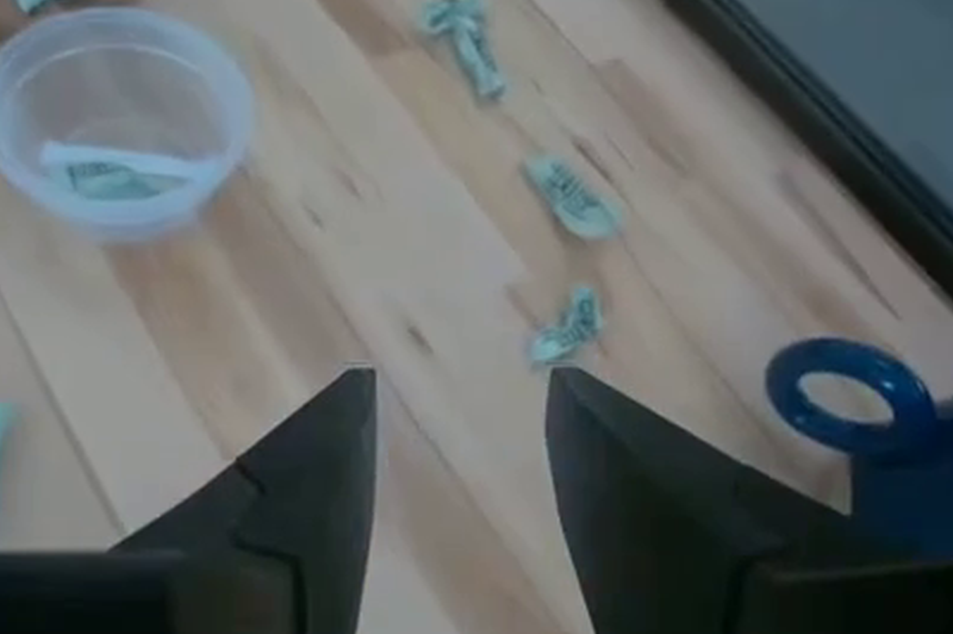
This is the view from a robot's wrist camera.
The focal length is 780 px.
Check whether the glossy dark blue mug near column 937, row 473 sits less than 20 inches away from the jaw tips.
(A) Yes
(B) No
(A)
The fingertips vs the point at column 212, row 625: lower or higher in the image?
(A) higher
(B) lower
(A)
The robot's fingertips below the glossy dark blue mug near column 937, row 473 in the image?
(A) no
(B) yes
(A)
